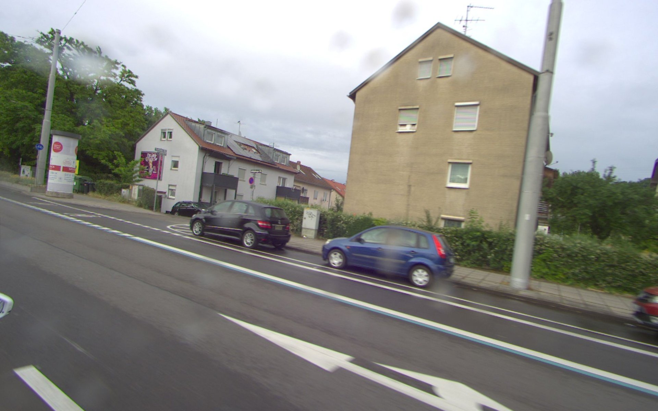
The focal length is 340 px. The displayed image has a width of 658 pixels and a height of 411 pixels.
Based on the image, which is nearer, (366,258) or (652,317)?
(652,317)

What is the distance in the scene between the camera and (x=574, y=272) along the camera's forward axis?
11.5 metres

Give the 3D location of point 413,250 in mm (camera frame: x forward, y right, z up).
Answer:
(8837, 2159, -889)

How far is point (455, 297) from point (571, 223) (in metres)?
8.16

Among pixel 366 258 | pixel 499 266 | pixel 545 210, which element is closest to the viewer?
pixel 366 258

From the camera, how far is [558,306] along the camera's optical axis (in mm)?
8505

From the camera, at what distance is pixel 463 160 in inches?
647

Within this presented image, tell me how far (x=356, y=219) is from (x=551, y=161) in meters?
14.7

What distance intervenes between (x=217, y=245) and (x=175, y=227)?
5477 millimetres

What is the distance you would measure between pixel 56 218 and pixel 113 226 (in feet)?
7.15

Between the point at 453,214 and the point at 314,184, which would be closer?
the point at 453,214

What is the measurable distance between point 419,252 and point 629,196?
9.21 metres

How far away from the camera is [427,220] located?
14313 mm

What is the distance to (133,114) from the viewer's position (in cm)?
3928

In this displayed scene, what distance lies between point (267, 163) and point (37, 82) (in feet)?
78.0

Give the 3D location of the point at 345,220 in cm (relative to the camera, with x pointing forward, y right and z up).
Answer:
(1621, 73, -26)

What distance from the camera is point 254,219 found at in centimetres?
1153

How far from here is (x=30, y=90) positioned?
32.7m

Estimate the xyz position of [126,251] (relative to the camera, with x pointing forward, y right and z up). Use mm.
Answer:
(8328, -5025, -876)

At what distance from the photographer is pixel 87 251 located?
7.79 metres

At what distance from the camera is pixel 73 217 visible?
14.0 meters

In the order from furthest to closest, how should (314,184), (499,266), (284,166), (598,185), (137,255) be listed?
(314,184) → (284,166) → (598,185) → (499,266) → (137,255)

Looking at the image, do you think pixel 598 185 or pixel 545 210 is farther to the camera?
pixel 545 210
